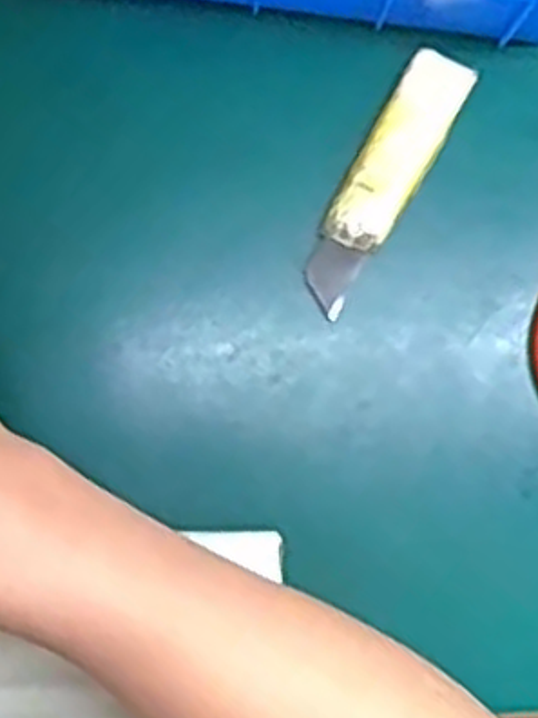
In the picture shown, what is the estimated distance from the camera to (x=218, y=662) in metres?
0.326

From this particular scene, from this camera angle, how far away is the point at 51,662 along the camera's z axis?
1.306 ft

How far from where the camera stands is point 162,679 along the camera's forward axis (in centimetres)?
31.9

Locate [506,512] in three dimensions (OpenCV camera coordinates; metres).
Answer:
(0.086, 0.054, 0.419)

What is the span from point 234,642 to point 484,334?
153mm

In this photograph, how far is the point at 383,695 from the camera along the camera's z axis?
0.343m

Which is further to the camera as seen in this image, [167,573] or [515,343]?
[515,343]

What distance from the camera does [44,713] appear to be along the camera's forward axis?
0.394 metres

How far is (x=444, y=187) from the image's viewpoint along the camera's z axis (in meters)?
0.416

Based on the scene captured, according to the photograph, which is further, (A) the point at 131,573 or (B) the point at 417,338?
(B) the point at 417,338

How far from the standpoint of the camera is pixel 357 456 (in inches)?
16.27

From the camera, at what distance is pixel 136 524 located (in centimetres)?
33.8

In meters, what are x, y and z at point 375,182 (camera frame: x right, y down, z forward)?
(0.040, -0.065, 0.411)

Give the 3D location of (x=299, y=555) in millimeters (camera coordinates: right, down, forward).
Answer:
(10, 67, 403)

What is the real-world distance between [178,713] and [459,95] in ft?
0.779

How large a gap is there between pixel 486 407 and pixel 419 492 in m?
0.039

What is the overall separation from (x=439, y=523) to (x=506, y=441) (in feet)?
0.126

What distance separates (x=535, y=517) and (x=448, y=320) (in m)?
0.077

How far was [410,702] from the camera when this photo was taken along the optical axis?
34.8cm

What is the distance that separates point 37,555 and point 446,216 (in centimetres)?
20.0

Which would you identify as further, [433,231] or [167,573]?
[433,231]
